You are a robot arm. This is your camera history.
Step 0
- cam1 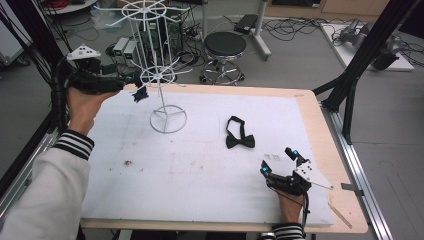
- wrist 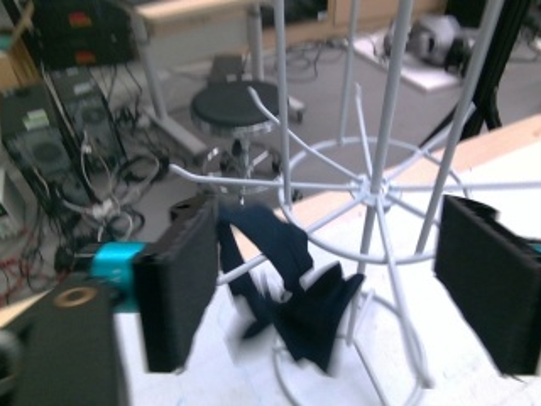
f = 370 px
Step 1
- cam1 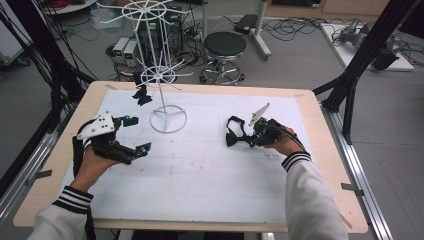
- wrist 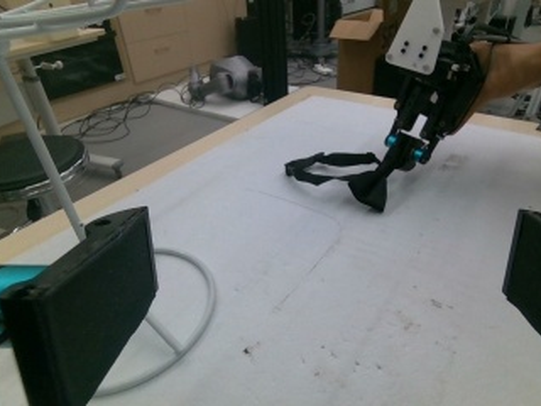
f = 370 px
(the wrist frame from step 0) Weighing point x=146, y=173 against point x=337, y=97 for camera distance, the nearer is point x=146, y=173.
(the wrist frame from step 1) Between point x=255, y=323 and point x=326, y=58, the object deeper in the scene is point x=326, y=58.
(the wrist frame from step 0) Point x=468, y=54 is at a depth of 208 centimetres.
